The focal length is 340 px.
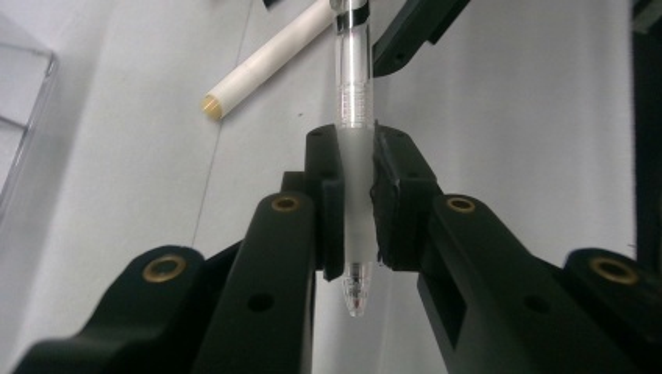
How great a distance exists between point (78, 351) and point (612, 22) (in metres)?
0.252

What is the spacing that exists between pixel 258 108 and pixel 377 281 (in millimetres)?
99

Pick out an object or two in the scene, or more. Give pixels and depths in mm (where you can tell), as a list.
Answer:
- clear pen (352, 86)
- cream stick (266, 59): 158 mm

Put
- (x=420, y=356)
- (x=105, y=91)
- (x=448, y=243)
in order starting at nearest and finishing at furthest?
(x=448, y=243)
(x=420, y=356)
(x=105, y=91)

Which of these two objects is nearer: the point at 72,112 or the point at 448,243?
the point at 448,243

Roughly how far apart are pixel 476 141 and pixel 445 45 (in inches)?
2.08

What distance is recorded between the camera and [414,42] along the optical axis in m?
0.104

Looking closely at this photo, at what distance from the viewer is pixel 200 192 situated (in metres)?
0.156

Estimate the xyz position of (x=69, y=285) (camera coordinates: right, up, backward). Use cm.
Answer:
(-11.4, -4.4, -14.7)

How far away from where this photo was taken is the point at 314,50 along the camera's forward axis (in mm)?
171

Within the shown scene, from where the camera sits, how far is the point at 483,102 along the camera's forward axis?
0.168 m

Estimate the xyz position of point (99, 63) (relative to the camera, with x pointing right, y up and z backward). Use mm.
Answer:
(-115, 62, -167)

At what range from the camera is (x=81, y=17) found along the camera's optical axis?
0.564ft

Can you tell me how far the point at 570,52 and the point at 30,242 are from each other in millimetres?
278

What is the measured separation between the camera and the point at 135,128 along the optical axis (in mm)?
161

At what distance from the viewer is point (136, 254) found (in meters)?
0.150

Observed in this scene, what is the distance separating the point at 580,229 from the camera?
0.156m

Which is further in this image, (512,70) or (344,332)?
(512,70)
